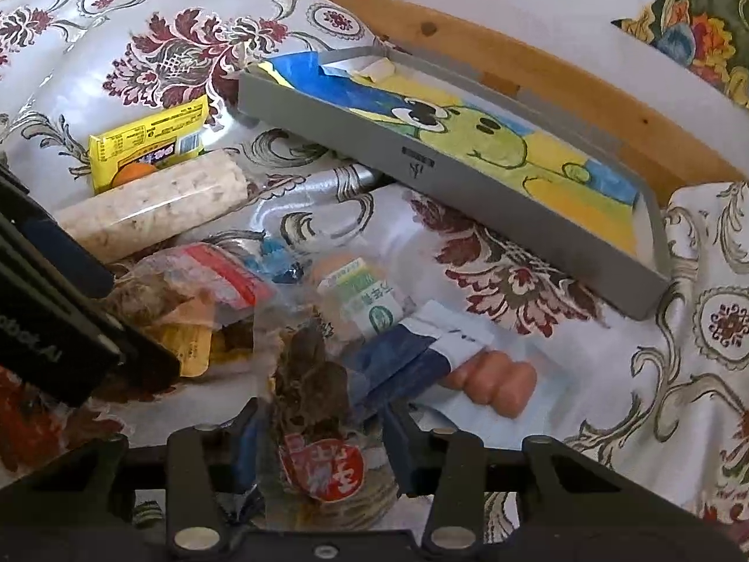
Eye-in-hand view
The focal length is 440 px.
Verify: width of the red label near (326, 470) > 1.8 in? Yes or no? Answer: no
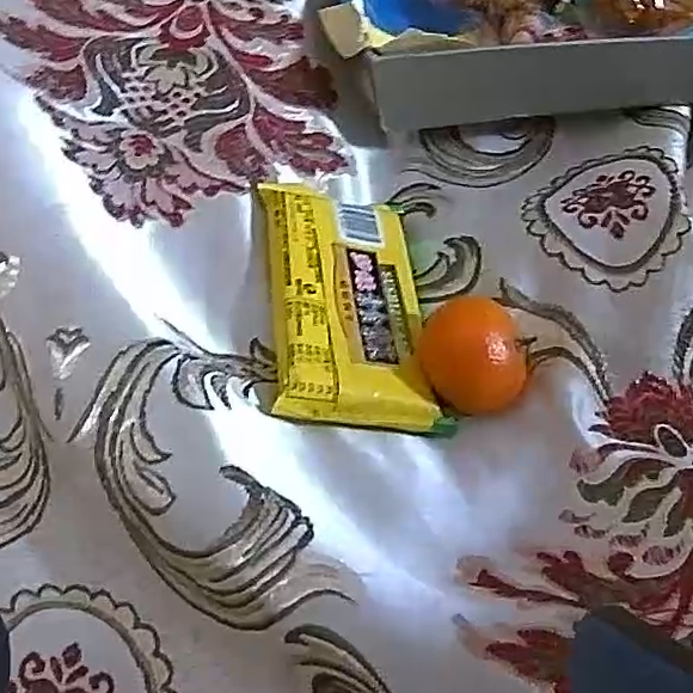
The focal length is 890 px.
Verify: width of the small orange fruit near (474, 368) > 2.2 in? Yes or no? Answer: no
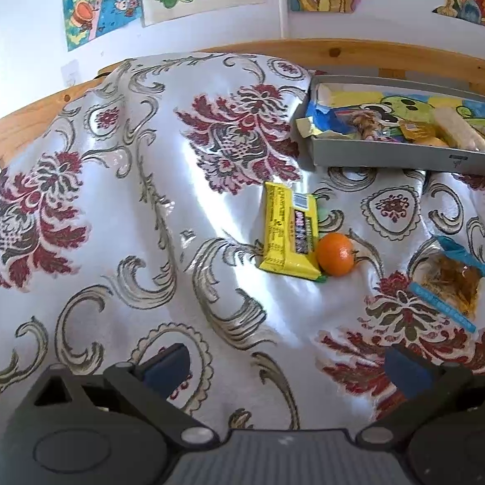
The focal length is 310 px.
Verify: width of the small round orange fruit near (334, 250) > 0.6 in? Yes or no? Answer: yes
